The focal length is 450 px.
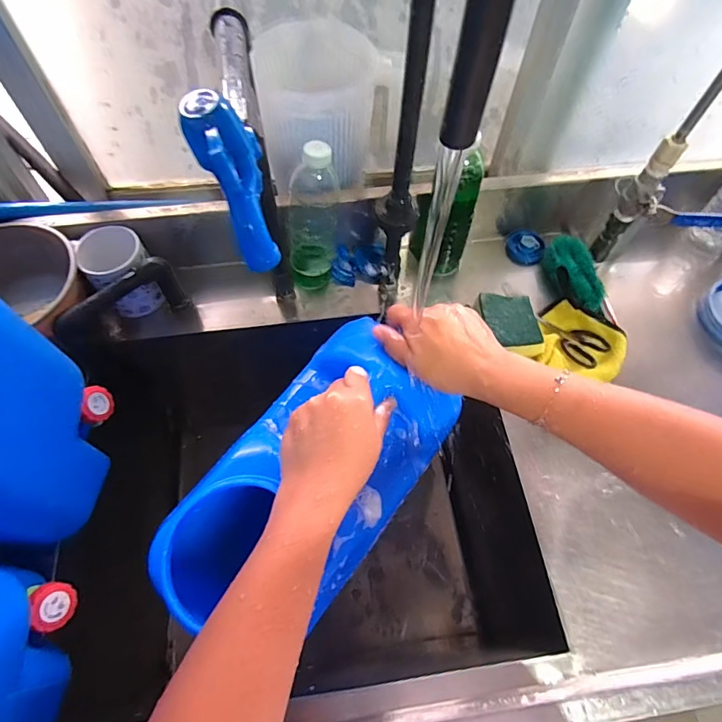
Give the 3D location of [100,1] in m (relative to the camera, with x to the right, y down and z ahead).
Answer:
(-0.291, -0.402, 0.504)

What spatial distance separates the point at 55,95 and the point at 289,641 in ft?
2.259

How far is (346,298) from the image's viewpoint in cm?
65.4

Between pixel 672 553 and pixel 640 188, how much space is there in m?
0.420

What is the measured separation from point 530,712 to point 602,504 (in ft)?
0.730

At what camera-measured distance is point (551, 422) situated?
0.356 metres

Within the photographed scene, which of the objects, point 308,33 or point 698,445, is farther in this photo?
point 308,33

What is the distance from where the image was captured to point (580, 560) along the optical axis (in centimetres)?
49.1

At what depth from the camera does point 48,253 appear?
0.607 meters

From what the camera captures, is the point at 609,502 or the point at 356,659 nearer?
the point at 609,502

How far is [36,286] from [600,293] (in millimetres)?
773

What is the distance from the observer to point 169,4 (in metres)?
0.508

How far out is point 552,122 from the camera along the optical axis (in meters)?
0.653

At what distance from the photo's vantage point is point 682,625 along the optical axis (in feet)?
1.524

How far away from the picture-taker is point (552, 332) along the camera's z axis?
0.614 m

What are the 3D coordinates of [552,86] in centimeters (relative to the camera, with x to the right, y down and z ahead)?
(25.3, -36.2, 59.5)

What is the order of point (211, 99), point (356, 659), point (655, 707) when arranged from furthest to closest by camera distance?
point (356, 659), point (655, 707), point (211, 99)

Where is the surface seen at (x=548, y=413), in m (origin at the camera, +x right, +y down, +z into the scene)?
(0.148, 0.042, 0.356)

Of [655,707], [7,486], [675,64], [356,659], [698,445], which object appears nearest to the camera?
[698,445]

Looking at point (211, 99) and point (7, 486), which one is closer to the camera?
point (211, 99)

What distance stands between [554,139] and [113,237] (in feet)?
2.102

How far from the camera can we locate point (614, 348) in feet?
1.959

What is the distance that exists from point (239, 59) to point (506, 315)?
431mm
